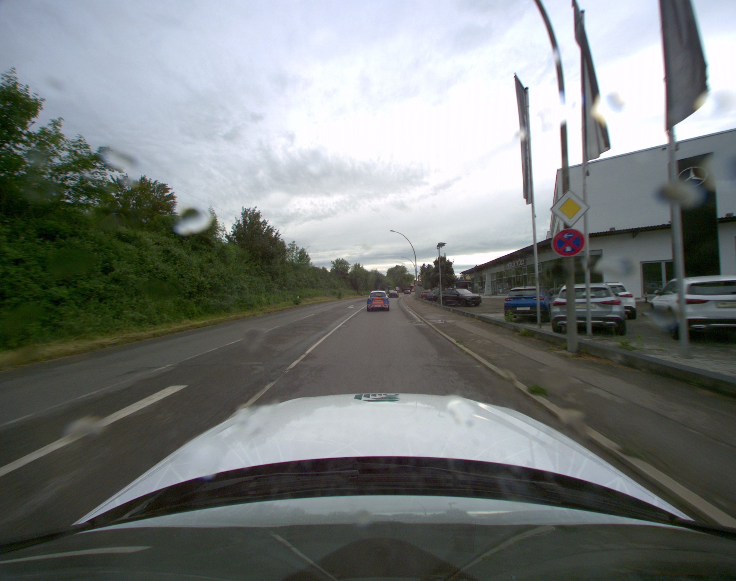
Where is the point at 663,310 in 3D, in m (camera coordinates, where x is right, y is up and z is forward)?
(8.63, -0.64, 8.19)

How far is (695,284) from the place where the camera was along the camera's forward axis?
6826 millimetres

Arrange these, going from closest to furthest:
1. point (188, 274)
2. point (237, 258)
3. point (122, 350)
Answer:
point (122, 350)
point (188, 274)
point (237, 258)

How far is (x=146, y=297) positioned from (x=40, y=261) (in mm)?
3633

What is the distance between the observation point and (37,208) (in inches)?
464

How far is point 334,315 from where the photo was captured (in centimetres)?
1688

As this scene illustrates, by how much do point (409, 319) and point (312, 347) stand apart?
7701 mm

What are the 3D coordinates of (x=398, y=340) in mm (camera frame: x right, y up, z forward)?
(765, -1533, 8241)

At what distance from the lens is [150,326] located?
12.2 meters

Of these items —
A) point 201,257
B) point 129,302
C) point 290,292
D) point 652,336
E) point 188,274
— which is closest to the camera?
point 652,336

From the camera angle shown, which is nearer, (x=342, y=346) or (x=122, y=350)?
(x=342, y=346)

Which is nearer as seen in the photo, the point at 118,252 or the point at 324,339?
the point at 324,339

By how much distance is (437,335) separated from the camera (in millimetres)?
9088

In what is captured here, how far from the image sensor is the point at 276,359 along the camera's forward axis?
20.0 ft

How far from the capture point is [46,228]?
11066mm

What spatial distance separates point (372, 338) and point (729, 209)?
26.2 metres

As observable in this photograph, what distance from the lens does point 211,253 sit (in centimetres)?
1994

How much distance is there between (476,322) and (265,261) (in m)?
24.0

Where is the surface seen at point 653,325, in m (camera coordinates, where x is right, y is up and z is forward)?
(9.45, -1.21, 9.27)

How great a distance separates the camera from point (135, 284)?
12956 millimetres

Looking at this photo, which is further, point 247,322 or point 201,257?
point 201,257

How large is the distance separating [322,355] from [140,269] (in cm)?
1301

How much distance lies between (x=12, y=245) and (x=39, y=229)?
2098mm
